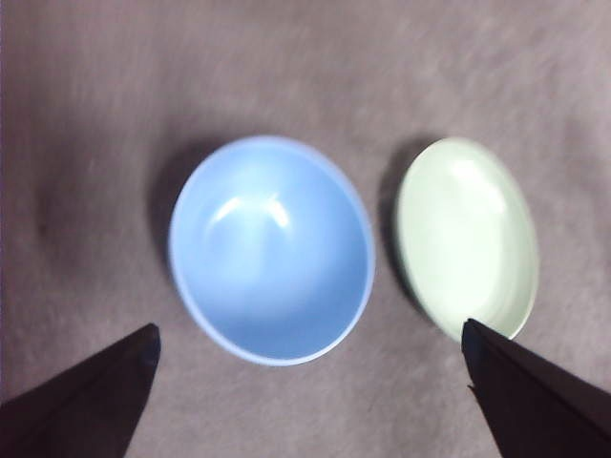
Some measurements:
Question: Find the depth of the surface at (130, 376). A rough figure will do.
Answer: Estimated at 105mm.

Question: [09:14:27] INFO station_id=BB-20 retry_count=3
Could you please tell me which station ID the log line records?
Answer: Station BB-20

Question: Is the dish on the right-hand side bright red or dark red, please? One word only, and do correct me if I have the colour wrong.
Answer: Green

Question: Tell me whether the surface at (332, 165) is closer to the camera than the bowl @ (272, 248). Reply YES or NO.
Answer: NO.

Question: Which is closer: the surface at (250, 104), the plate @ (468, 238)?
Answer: The surface at (250, 104) is closer.

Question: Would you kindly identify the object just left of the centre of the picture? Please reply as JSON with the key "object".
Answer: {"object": "blue bowl"}

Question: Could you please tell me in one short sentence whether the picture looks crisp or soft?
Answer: The picture looks rather soft and slightly blurry.

